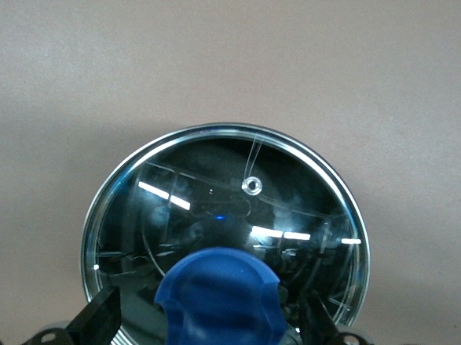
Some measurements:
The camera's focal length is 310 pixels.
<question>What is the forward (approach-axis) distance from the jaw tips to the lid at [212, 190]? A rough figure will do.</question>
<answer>4 centimeters.</answer>
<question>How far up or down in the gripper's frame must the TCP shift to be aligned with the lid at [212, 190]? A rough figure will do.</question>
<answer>6 centimeters up.</answer>
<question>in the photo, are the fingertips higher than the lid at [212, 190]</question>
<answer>No.</answer>
